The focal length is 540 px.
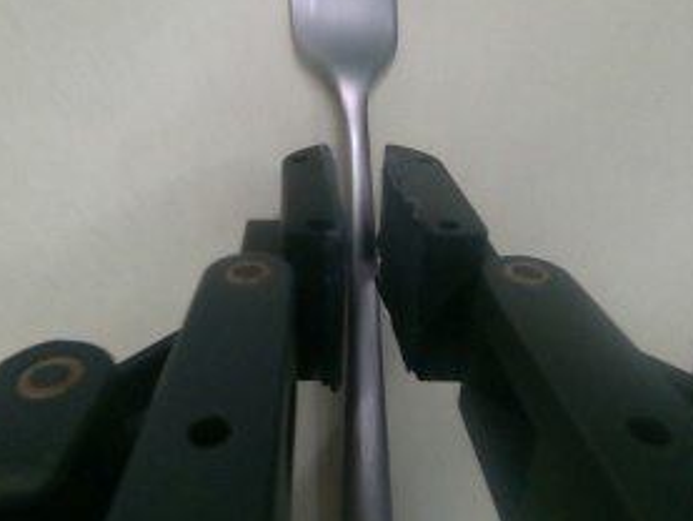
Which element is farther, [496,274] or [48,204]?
[48,204]

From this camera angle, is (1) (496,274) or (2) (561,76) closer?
(1) (496,274)

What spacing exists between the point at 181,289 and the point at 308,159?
37mm

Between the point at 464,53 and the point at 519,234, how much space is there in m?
0.043

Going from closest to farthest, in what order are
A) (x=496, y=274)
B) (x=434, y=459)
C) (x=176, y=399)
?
(x=176, y=399)
(x=496, y=274)
(x=434, y=459)

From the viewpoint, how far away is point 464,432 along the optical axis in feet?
0.410

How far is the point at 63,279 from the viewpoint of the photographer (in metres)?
0.102

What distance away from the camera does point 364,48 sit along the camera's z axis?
115 mm

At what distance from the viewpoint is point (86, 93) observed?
0.103 metres

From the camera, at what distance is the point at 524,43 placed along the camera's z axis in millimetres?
127

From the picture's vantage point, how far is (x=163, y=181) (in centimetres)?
10.7

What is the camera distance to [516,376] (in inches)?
2.49

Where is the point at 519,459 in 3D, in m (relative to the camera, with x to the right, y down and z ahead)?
(0.020, 0.023, 0.064)

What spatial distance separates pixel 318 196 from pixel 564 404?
0.048 meters

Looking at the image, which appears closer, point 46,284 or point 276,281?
point 276,281

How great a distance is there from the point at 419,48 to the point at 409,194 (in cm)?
5.0

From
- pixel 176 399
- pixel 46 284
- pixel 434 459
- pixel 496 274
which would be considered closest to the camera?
pixel 176 399

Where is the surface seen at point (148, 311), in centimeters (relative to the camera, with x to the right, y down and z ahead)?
(-3.9, 1.0, 10.6)

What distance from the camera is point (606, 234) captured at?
133 millimetres

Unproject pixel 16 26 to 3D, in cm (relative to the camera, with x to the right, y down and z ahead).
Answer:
(-6.4, -4.5, 10.0)

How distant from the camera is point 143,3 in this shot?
10.6 cm

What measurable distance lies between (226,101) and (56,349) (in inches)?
2.58

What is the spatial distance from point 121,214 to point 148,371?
0.159 ft
